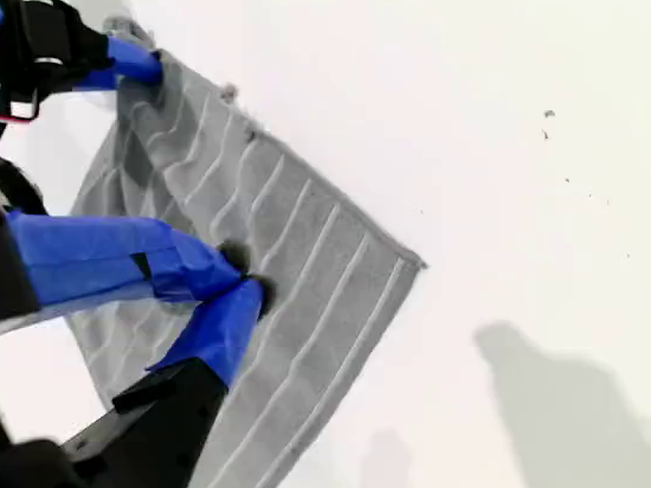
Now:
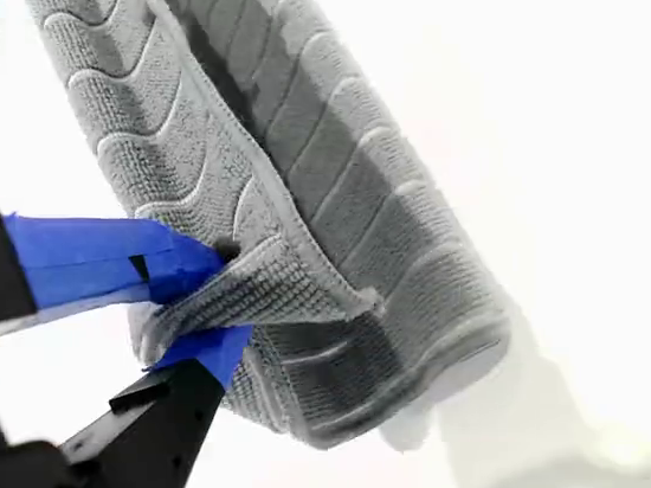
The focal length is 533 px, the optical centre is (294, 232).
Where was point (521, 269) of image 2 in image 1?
[392, 366]
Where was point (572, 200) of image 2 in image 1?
[409, 320]
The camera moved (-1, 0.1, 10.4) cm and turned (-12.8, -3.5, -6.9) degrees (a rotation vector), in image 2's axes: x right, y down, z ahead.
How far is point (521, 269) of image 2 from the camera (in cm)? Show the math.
In image 1: (392, 366)
Lens distortion: small
Corrected for the turn = (392, 366) rotated by (12.8, 3.5, 6.9) degrees = (413, 258)
Disparity in x = 413 - 521 = -108 px
Pixels from centre = 413 - 294 = 119 px
Depth = (focal length * move right - pixels from centre * move ahead) / disparity = (533 * (-1) - 119 * 10.4) / (-108) = (-533 - 1237.6) / (-108) = -1770.6 / (-108) = 16.4 cm
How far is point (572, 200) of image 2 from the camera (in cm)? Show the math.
In image 1: (409, 320)
Lens distortion: small
Corrected for the turn = (409, 320) rotated by (12.8, 3.5, 6.9) degrees = (437, 216)
Disparity in x = 437 - 572 = -135 px
Pixels from centre = 437 - 294 = 143 px
Depth = (focal length * move right - pixels from centre * move ahead) / disparity = (533 * (-1) - 143 * 10.4) / (-135) = (-533 - 1487.2) / (-135) = -2020.2 / (-135) = 15.0 cm
